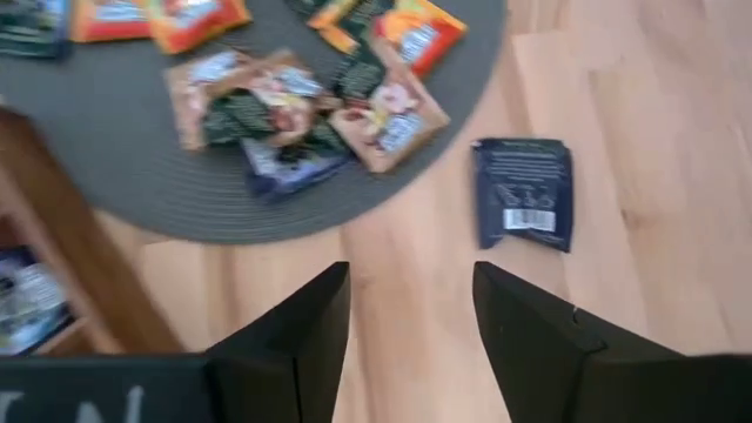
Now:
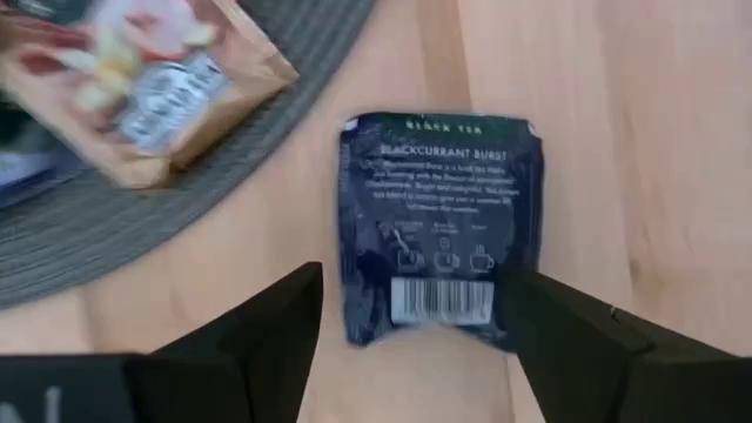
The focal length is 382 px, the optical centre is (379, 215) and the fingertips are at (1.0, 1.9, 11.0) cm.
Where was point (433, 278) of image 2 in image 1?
[524, 209]
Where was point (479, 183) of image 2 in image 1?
[542, 168]
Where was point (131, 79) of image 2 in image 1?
[384, 122]
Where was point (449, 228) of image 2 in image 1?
[529, 187]
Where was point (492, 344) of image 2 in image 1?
[555, 244]
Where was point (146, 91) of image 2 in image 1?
[389, 127]
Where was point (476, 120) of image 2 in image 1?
[536, 141]
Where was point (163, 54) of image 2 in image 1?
[396, 112]
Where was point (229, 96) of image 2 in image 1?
[421, 131]
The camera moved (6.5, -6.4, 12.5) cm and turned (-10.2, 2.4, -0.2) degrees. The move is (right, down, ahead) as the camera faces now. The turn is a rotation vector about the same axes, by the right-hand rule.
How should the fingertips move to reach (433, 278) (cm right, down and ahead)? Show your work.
Match in image 1: (524, 209)
Lens distortion: small
Without the rotation = (524, 209) rotated by (10.2, -2.4, 0.2) degrees = (509, 141)
Disparity in y = 141 - 278 = -137 px
Pixels from centre = 141 - 215 = -74 px
Depth = (focal length * move down - pixels from centre * move ahead) / disparity = (382 * (-6.4) - (-74) * 12.5) / (-137) = (-2444.8 - (-925)) / (-137) = -1519.8 / (-137) = 11.1 cm
Right of the camera = (x - centre x) * depth / focal length = (433 - 379) * 11.1 / 382 = 1.6 cm
Down from the camera = (y - centre y) * depth / focal length = (278 - 215) * 11.1 / 382 = 1.8 cm
Offset = (right, down, depth) - fingertips = (1.6, 1.8, 11.1) - (1.0, 1.9, 11.0) = (0.6, -0.1, 0.1) cm
Between the fingers? yes
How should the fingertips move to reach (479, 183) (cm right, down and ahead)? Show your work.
Match in image 1: (542, 168)
Lens distortion: small
Without the rotation = (542, 168) rotated by (10.2, -2.4, 0.2) degrees = (529, 99)
Disparity in y = 99 - 183 = -84 px
Pixels from centre = 99 - 215 = -116 px
Depth = (focal length * move down - pixels from centre * move ahead) / disparity = (382 * (-6.4) - (-116) * 12.5) / (-84) = (-2444.8 - (-1450)) / (-84) = -994.8 / (-84) = 11.8 cm
Right of the camera = (x - centre x) * depth / focal length = (479 - 379) * 11.8 / 382 = 3.1 cm
Down from the camera = (y - centre y) * depth / focal length = (183 - 215) * 11.8 / 382 = -1.0 cm
Offset = (right, down, depth) - fingertips = (3.1, -1.0, 11.8) - (1.0, 1.9, 11.0) = (2.1, -2.9, 0.8) cm
Between the fingers? no
